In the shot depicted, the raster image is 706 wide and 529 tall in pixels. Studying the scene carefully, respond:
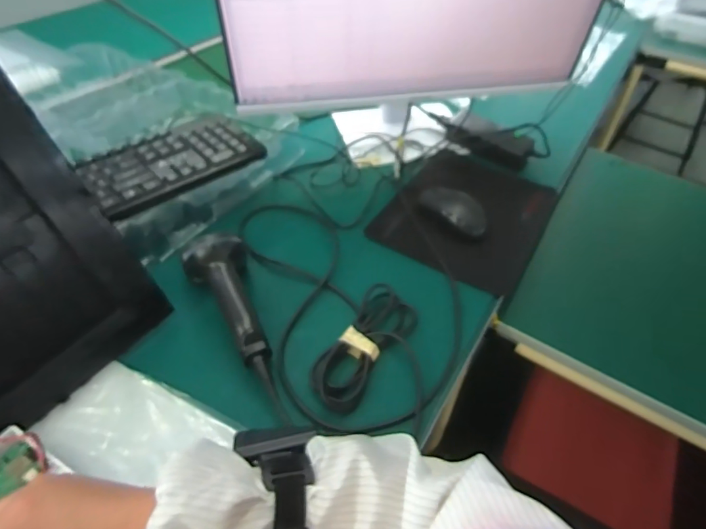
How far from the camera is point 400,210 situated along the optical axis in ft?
1.995

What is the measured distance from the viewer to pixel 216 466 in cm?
29.1

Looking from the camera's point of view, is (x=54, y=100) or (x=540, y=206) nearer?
(x=540, y=206)

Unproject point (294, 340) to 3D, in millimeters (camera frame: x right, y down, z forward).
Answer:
(-61, 83, 475)

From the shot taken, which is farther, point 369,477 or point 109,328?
point 109,328

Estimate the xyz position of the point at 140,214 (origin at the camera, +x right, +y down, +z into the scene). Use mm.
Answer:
(-243, -58, 526)

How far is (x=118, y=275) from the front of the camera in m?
0.441

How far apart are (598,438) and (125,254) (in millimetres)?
923

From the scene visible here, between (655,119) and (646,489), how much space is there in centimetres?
176.1

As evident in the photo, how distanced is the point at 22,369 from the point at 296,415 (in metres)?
0.242

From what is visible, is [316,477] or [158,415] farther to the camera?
[158,415]

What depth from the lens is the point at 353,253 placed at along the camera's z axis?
54.9cm

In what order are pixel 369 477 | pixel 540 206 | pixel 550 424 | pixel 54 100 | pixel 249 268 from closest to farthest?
pixel 369 477 → pixel 249 268 → pixel 540 206 → pixel 54 100 → pixel 550 424

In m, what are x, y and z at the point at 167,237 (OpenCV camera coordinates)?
(-0.226, -0.034, 0.558)

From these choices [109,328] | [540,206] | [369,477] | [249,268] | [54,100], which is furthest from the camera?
[54,100]

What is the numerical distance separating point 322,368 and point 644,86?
2.050 metres

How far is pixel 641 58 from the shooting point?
1111mm

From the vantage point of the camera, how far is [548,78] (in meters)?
0.677

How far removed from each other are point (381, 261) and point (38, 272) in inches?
13.38

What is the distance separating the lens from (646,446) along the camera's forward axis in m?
0.815

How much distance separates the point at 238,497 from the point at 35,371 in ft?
0.848

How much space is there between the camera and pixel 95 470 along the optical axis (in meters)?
0.382

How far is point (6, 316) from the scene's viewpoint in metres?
0.393
